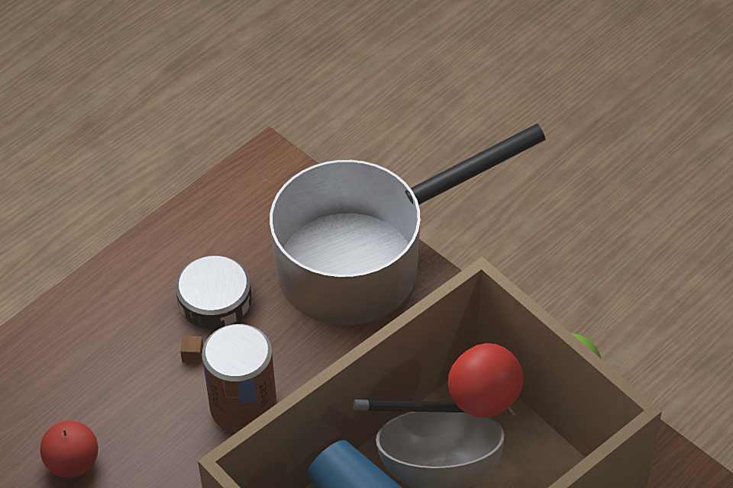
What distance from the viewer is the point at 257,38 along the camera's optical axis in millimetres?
3297

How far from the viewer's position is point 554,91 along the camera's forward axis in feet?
10.524

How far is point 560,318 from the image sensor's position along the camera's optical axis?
9.549 ft

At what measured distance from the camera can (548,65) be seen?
3246mm

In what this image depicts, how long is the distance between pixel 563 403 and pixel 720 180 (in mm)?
1194

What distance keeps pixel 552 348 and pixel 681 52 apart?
144.7cm

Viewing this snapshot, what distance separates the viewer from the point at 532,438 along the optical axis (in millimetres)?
2025

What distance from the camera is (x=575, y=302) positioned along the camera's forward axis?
292.9cm

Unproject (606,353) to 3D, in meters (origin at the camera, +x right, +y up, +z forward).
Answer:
(0.370, -0.169, 2.868)

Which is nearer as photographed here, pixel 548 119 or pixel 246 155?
pixel 246 155

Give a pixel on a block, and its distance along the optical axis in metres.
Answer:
(192, 349), 2.081 metres

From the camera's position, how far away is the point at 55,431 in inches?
77.85

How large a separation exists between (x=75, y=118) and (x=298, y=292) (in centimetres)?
118.7

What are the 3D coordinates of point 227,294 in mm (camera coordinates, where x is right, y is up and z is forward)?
(-158, -58, 2112)

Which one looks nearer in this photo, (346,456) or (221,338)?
(346,456)

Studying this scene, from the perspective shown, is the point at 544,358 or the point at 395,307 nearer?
the point at 544,358

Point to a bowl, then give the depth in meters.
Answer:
(440,448), 1.939 meters

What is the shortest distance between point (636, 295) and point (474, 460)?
42.30 inches

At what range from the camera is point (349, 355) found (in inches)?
74.53
